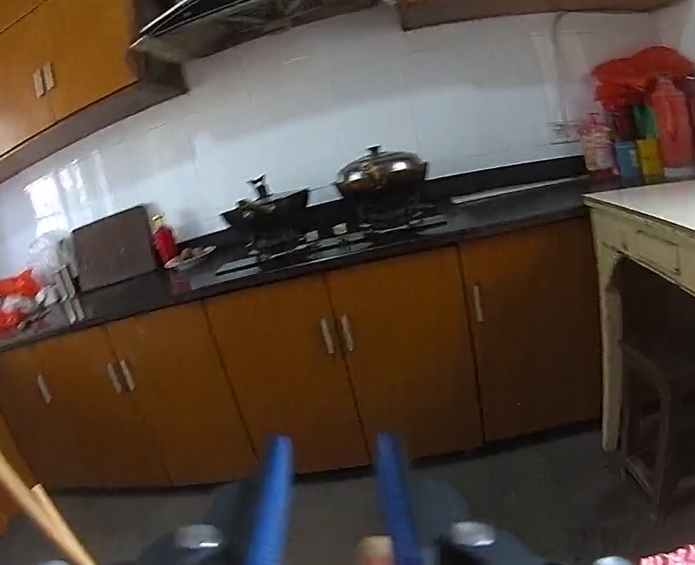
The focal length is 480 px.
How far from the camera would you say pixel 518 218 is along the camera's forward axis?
1.217m

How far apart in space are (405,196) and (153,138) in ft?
3.524

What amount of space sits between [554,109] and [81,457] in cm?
226.9

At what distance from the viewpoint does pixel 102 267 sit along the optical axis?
1848 mm

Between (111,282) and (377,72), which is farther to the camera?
(111,282)

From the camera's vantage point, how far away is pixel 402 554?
0.234 ft

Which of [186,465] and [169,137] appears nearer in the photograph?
[186,465]

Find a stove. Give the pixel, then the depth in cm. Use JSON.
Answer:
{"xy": [336, 228], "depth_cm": 146.4}

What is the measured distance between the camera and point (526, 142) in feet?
5.489

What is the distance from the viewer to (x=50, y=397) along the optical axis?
1.484 meters

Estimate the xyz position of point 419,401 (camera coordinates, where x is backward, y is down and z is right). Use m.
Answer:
(-1.371, 0.349, 0.216)

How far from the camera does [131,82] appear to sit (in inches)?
54.31

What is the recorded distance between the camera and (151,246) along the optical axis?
1819 millimetres

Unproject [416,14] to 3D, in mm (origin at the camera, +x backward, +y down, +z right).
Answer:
(-1431, -921, 239)

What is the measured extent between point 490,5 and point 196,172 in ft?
4.190

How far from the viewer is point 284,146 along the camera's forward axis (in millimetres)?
1757

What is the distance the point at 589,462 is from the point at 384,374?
0.698 meters

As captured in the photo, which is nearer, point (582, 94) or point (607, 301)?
point (607, 301)
